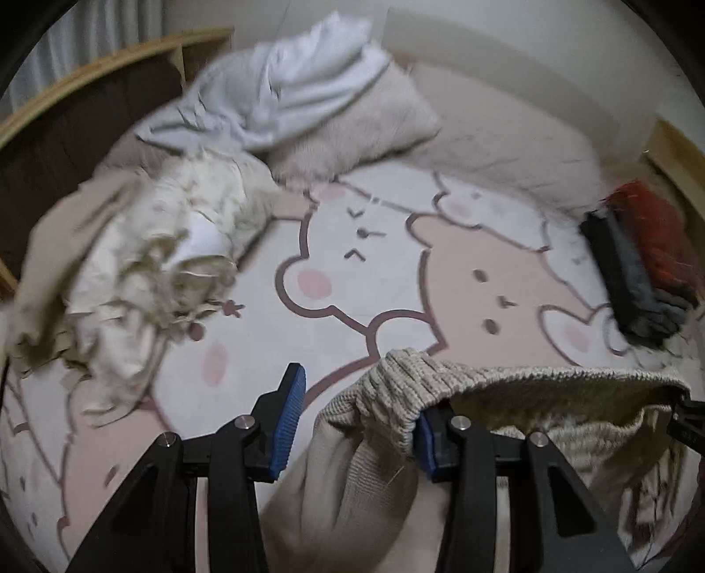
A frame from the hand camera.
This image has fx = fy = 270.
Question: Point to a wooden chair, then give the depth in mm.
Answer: Can't see any wooden chair.

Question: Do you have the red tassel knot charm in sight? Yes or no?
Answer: No.

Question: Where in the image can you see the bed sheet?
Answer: (375, 265)

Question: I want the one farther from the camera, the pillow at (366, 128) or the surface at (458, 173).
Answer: surface at (458, 173)

